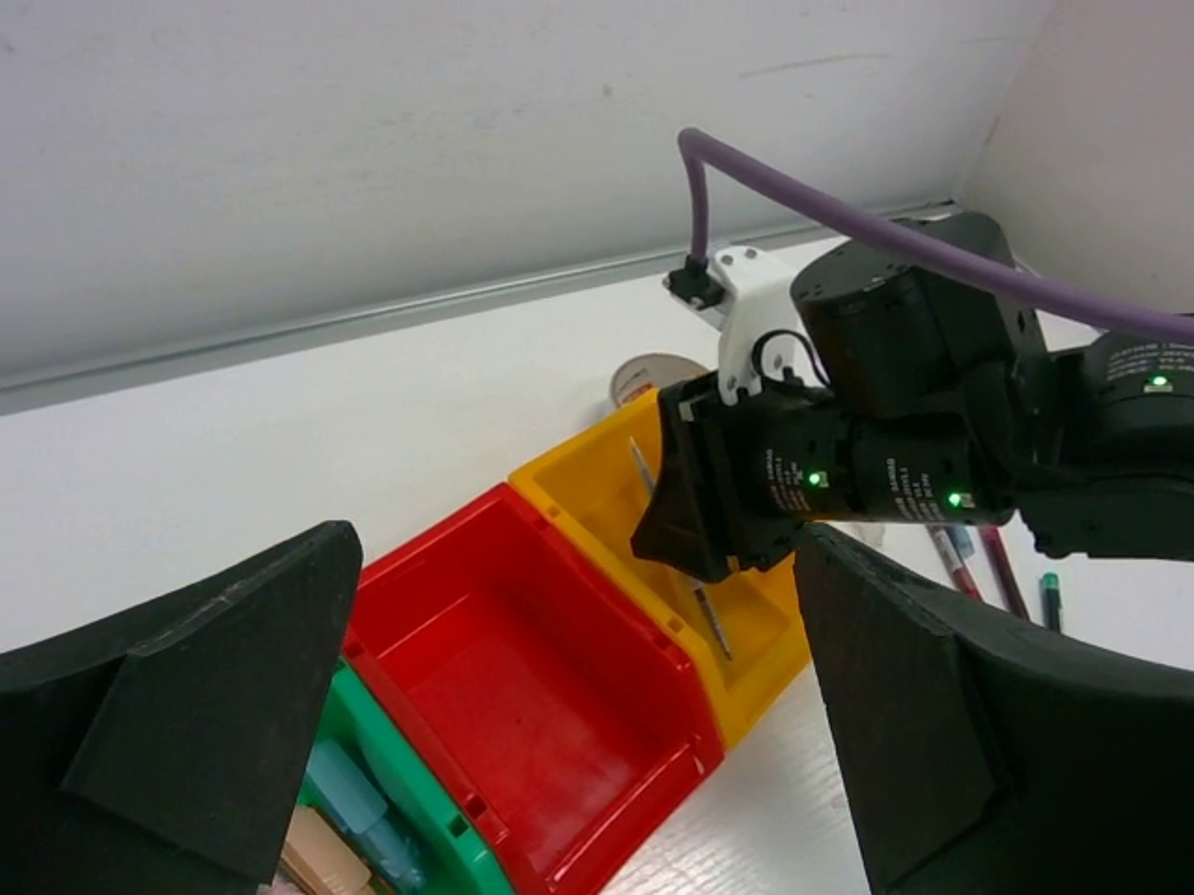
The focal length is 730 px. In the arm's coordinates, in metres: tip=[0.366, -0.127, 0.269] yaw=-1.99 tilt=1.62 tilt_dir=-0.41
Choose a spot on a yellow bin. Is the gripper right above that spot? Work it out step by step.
Yellow bin: at (586, 485)
Going straight down, the gripper lands at: (524, 858)
Offset right in the image ≈ 0.023 m
Offset up in the image ≈ 0.204 m
Image right, in the arm's axes = (cos(yaw), sin(yaw)) = (cos(-1.99), sin(-1.99)) = (-0.407, -0.913)
Image up, in the arm's axes = (-sin(yaw), cos(yaw)) = (0.913, -0.407)
Move = offset right × image right + offset up × image up = 0.023 × (-0.407, -0.913) + 0.204 × (0.913, -0.407) = (0.177, -0.104) m
Goal = tip + move = (0.366, -0.127) + (0.177, -0.104) = (0.543, -0.231) m
Distance to move = √(0.177² + (-0.104)²) = 0.205 m
Lined up (within 0.02 m)? 0.205 ≥ 0.02, so no
